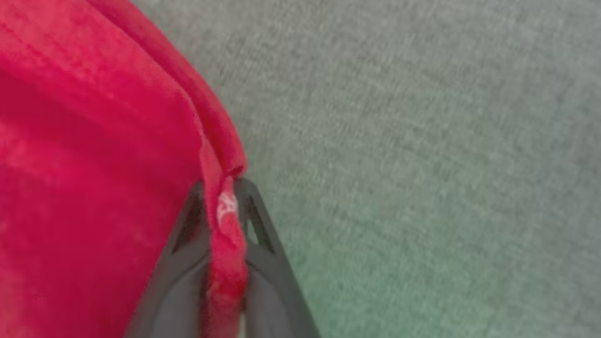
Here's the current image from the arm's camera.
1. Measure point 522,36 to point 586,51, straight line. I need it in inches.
They're about 0.8 inches apart.
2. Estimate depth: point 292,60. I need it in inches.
It's 4.7 inches away.
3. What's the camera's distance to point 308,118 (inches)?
Roughly 4.7 inches.
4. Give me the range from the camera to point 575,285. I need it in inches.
Its depth is about 5.3 inches.
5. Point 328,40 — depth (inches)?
Estimated at 4.8 inches.
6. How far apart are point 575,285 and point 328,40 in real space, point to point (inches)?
Approximately 3.9 inches.
